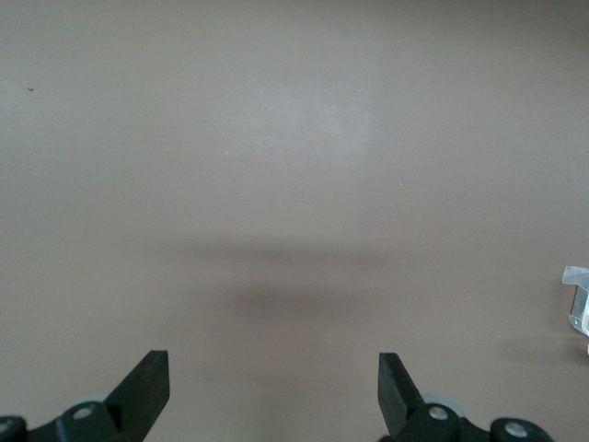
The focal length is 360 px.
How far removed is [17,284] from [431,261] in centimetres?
67.6

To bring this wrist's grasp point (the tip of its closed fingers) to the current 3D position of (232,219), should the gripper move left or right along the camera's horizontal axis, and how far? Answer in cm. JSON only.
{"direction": "left", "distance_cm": 9.2}

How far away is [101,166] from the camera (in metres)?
0.553

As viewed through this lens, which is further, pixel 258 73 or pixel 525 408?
pixel 525 408

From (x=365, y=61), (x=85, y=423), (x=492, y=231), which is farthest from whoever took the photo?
(x=492, y=231)

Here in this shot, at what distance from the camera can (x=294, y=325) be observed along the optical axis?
590mm

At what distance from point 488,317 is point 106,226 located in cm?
63.9

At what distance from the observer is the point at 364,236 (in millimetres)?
567

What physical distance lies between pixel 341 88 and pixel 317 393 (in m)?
0.499

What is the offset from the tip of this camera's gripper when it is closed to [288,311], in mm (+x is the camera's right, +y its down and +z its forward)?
(-4, 80, 422)

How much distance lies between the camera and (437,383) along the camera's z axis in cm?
60.3

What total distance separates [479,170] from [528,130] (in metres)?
0.094

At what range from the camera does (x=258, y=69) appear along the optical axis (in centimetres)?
53.1

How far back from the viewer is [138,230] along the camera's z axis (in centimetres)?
56.8

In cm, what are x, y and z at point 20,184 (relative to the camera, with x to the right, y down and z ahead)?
(-43.7, -6.4, 55.8)

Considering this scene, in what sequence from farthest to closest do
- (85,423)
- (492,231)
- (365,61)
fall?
1. (492,231)
2. (365,61)
3. (85,423)

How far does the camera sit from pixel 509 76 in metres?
0.530

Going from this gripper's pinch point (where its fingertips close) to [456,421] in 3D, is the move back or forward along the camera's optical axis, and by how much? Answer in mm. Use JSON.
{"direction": "back", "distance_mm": 63}

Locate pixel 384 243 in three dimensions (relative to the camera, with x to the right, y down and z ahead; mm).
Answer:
(138, 30, 569)

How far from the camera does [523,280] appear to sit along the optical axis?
577 millimetres

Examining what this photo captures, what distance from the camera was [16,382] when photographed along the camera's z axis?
60.7cm

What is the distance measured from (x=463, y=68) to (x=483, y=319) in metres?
0.400

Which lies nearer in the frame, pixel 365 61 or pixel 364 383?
pixel 365 61

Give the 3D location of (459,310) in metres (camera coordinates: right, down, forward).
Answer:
(0.267, 0.141, 0.584)

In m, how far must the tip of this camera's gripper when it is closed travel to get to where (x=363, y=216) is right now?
0.421

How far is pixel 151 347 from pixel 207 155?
0.335 meters

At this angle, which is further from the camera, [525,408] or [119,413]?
[525,408]
